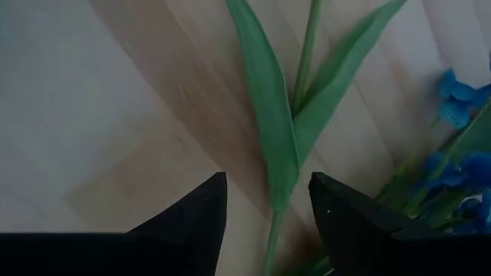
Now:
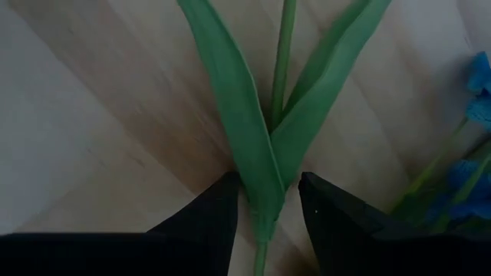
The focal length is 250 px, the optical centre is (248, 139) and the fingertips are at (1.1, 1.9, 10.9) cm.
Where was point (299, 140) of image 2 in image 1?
[314, 126]
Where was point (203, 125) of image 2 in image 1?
[234, 112]
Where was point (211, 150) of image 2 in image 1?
[238, 133]
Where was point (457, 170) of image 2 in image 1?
[431, 159]
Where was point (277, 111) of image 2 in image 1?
[297, 105]
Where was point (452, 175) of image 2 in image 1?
[427, 162]
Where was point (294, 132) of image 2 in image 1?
[311, 119]
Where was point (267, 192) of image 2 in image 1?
[286, 169]
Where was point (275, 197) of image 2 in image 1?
[292, 172]
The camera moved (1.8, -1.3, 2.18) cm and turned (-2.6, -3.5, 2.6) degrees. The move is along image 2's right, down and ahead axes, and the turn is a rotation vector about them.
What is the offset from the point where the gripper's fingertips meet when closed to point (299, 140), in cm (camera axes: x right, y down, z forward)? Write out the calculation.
Same point in image 1: (314, 126)
Lens distortion: small
Corrected for the turn = (314, 126) rotated by (2.6, 3.5, -2.6) degrees = (330, 111)
Parallax in x = 330 - 299 = 31 px
Pixels from centre = 330 - 248 = 82 px
Depth = (focal length * move right - pixels from centre * move ahead) / parallax = (250 * 1.8 - 82 * 2.18) / 31 = (450 - 178.76) / 31 = 271.24 / 31 = 8.7 cm
Right of the camera = (x - centre x) * depth / focal length = (299 - 248) * 8.7 / 250 = 1.8 cm
Down from the camera = (y - centre y) * depth / focal length = (140 - 139) * 8.7 / 250 = 0.0 cm
From the fingertips = (right, down, depth) - fingertips = (1.8, 0.0, 8.7) - (1.1, 1.9, 10.9) = (0.7, -1.9, -2.2) cm
Would closing now pinch that exact spot? no
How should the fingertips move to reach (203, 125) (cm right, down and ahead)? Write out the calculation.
Same point in image 1: (234, 112)
Lens distortion: small
Corrected for the turn = (234, 112) rotated by (2.6, 3.5, -2.6) degrees = (248, 101)
Parallax in x = 248 - 203 = 45 px
Pixels from centre = 248 - 248 = 0 px
Depth = (focal length * move right - pixels from centre * move ahead) / parallax = (250 * 1.8 - 0 * 2.18) / 45 = (450 - 0) / 45 = 450 / 45 = 10.0 cm
Right of the camera = (x - centre x) * depth / focal length = (203 - 248) * 10.0 / 250 = -1.8 cm
Down from the camera = (y - centre y) * depth / focal length = (125 - 139) * 10.0 / 250 = -0.6 cm
From the fingertips = (right, down, depth) - fingertips = (-1.8, -0.6, 10.0) - (1.1, 1.9, 10.9) = (-2.9, -2.5, -0.9) cm
Would closing now pinch that exact spot? no
